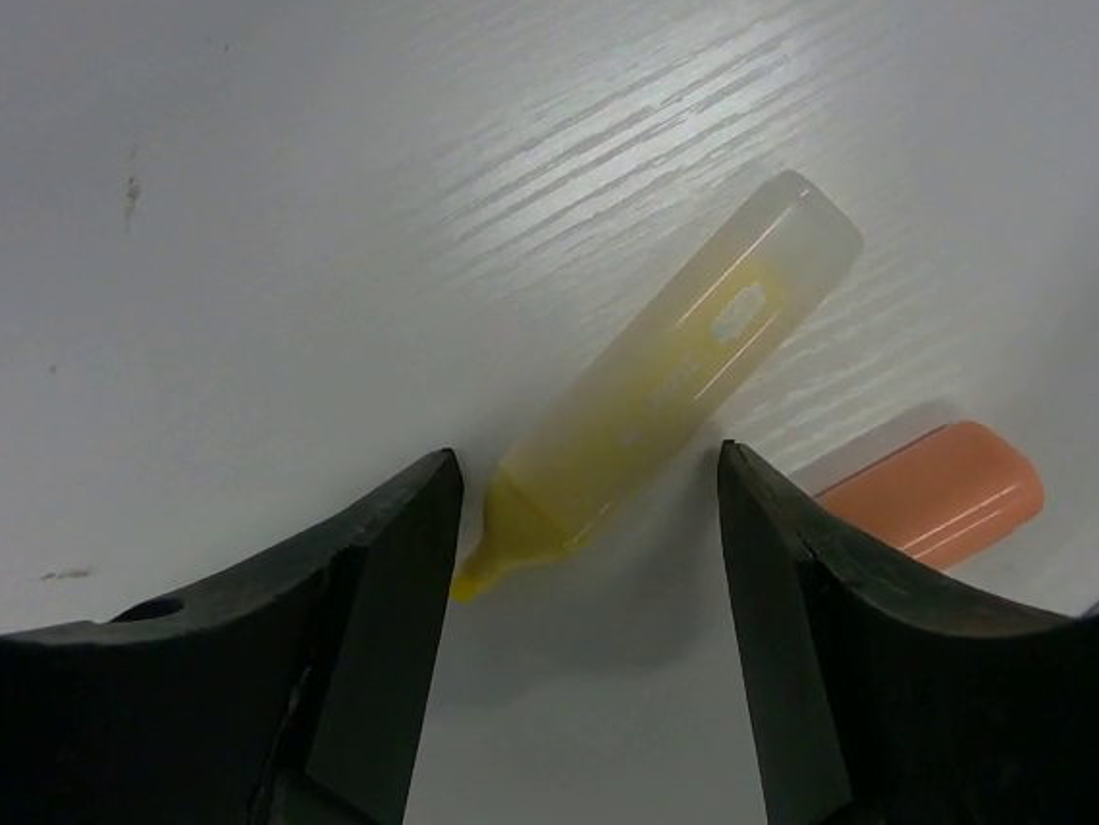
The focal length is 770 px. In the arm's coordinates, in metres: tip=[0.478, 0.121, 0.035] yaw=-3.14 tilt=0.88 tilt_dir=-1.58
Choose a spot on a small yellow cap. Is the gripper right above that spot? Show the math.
Small yellow cap: pixel (519, 536)
Going straight down, the gripper lands at: (588, 465)
Offset right in the picture ≈ -0.013 m
Offset up in the picture ≈ -0.014 m
Picture right, in the arm's axes = (cos(yaw), sin(yaw)) = (cos(-3.14), sin(-3.14)) = (-1.000, -0.002)
Picture up, in the arm's axes = (-sin(yaw), cos(yaw)) = (0.002, -1.000)
Move = offset right * picture right + offset up * picture up = -0.013 * (-1.000, -0.002) + (-0.014) * (0.002, -1.000) = (0.013, 0.014) m
Target = tip + move = (0.478, 0.121) + (0.013, 0.014) = (0.491, 0.135) m
Length of the move = sqrt(0.013^2 + 0.014^2) = 0.019 m
Lined up (within 0.02 m)? 0.019 < 0.02, so yes
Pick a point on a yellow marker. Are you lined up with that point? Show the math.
Yellow marker: pixel (779, 255)
Going straight down, the gripper lands at: (588, 465)
Offset right in the picture ≈ 0.039 m
Offset up in the picture ≈ 0.041 m
Picture right, in the arm's axes = (cos(yaw), sin(yaw)) = (cos(-3.14), sin(-3.14)) = (-1.000, -0.002)
Picture up, in the arm's axes = (-sin(yaw), cos(yaw)) = (0.002, -1.000)
Move = offset right * picture right + offset up * picture up = 0.039 * (-1.000, -0.002) + 0.041 * (0.002, -1.000) = (-0.039, -0.041) m
Target = tip + move = (0.478, 0.121) + (-0.039, -0.041) = (0.439, 0.080) m
Length of the move = sqrt((-0.039)^2 + (-0.041)^2) = 0.057 m
Lined up (within 0.02 m)? 0.057 >= 0.02, so no
